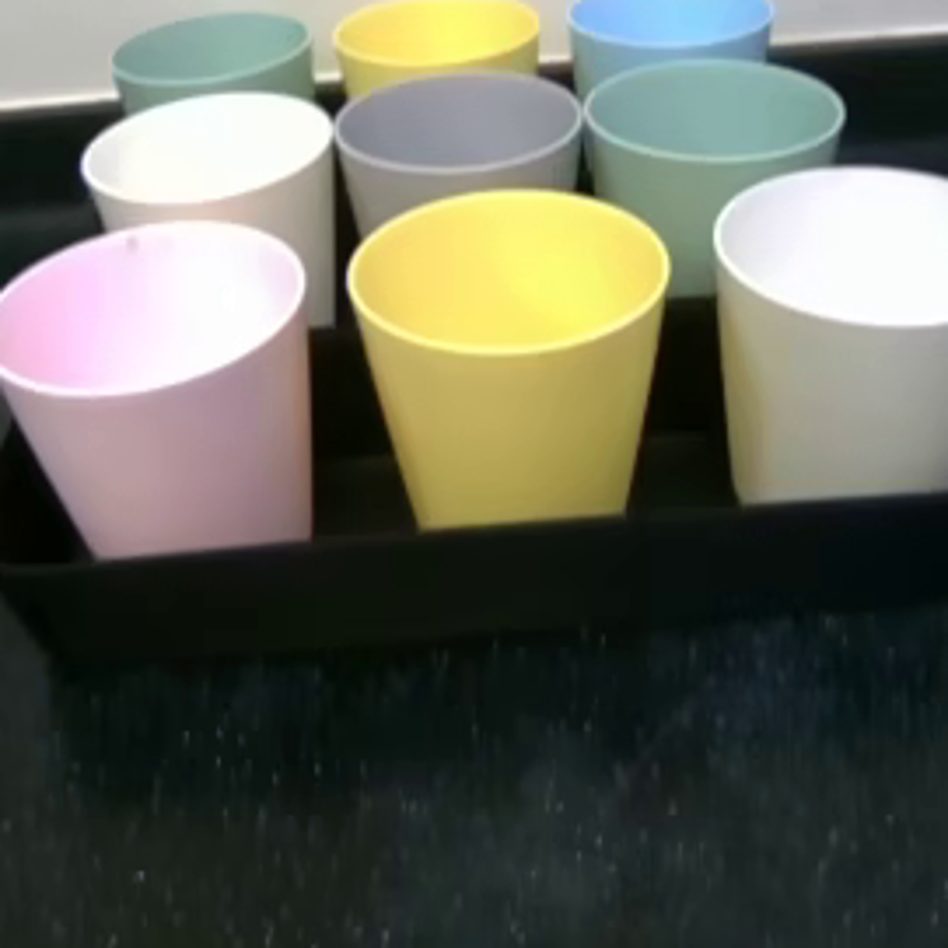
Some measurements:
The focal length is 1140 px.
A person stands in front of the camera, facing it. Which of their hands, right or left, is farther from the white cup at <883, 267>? right
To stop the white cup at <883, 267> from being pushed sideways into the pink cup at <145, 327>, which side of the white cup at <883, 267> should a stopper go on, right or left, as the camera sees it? left
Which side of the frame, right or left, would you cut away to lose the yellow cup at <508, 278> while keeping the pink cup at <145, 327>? right
